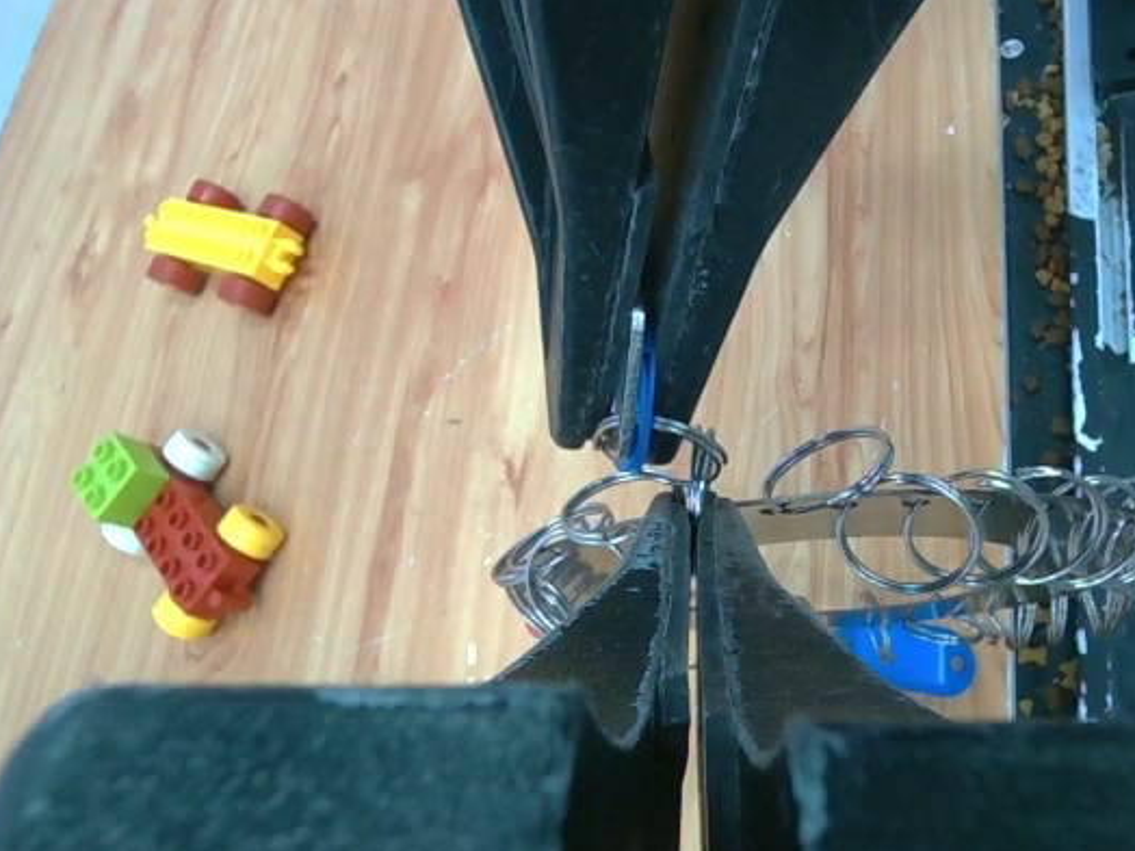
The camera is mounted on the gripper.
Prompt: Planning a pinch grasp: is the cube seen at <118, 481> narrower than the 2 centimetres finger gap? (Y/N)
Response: N

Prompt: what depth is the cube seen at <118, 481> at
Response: 429 millimetres

